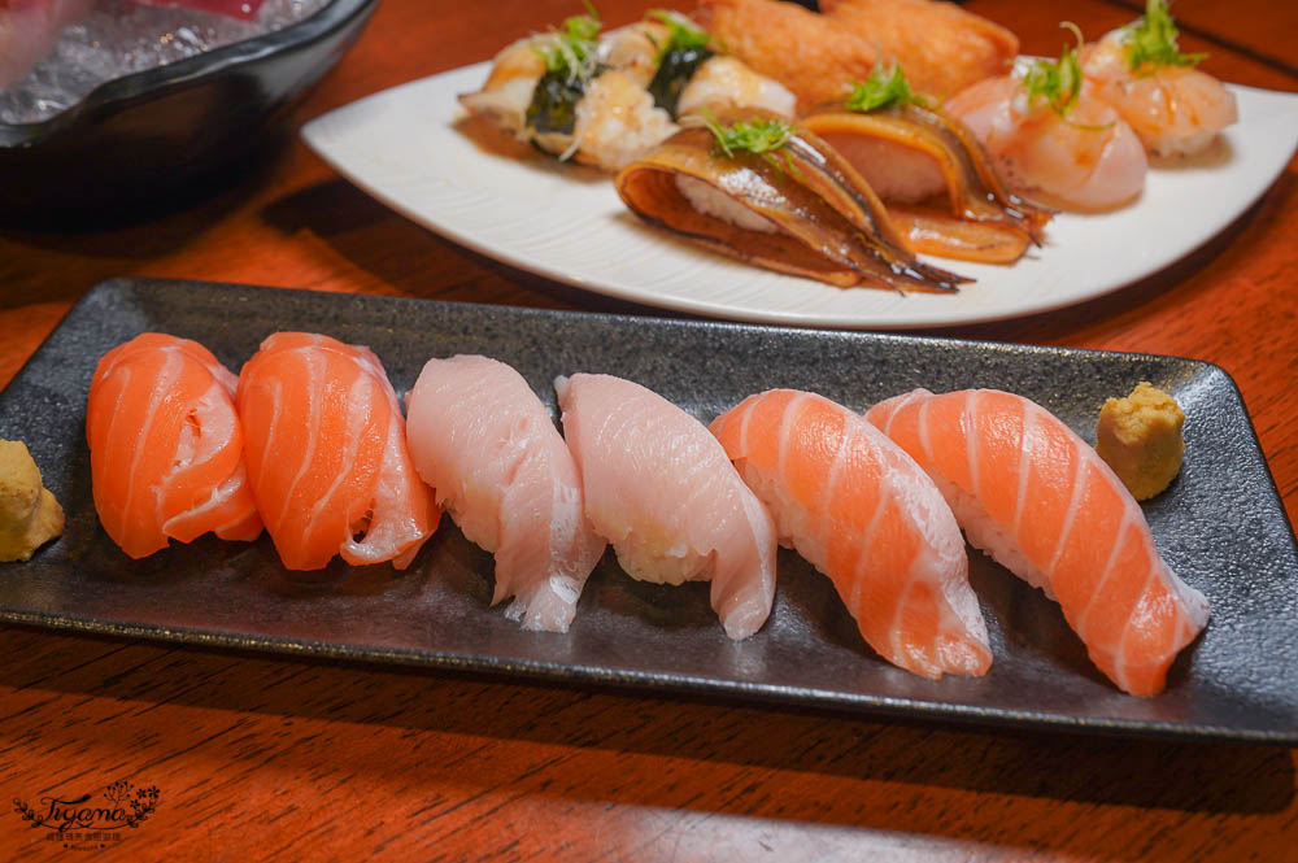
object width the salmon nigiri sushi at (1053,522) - 2.8 centimetres
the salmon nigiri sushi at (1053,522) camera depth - 27.4 centimetres
